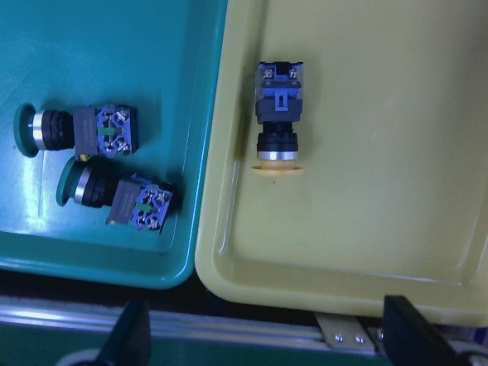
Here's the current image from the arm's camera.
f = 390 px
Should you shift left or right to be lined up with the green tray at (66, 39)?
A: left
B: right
A
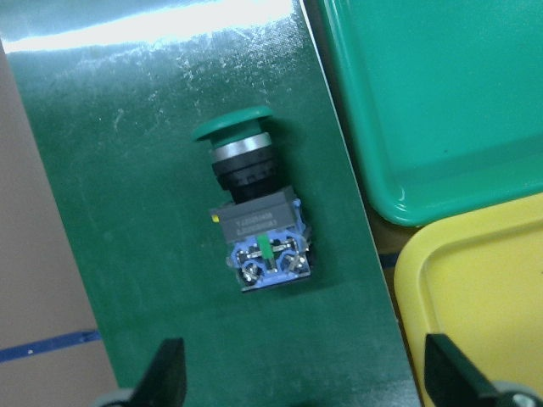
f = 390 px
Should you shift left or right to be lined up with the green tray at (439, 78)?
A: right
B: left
A
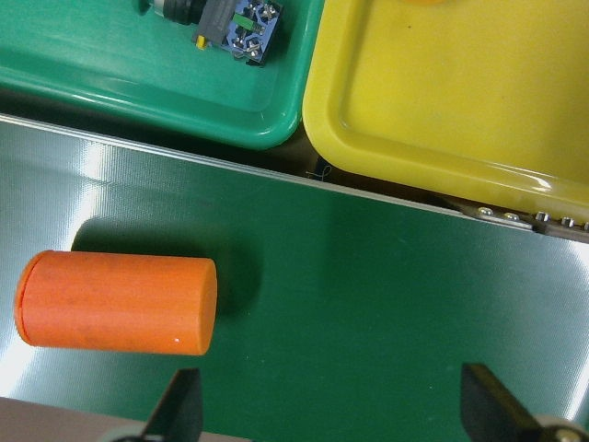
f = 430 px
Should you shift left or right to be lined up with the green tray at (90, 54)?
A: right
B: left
B
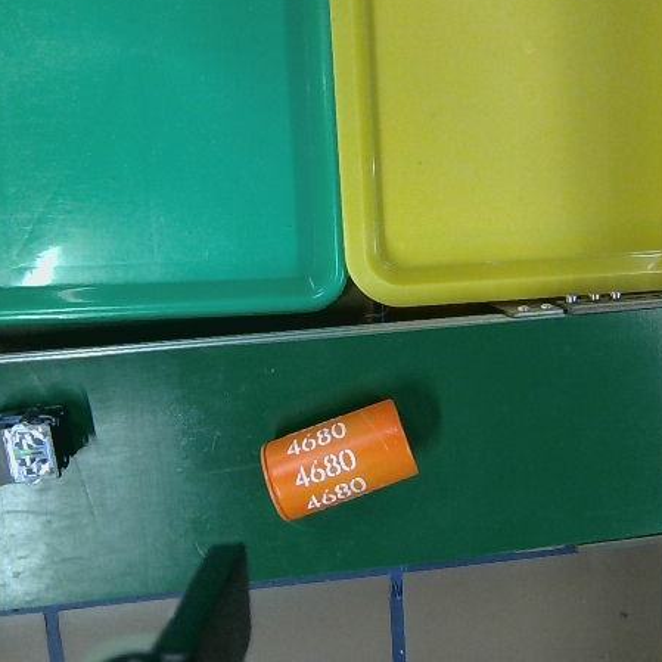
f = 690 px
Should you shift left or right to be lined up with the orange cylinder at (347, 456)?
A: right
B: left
B
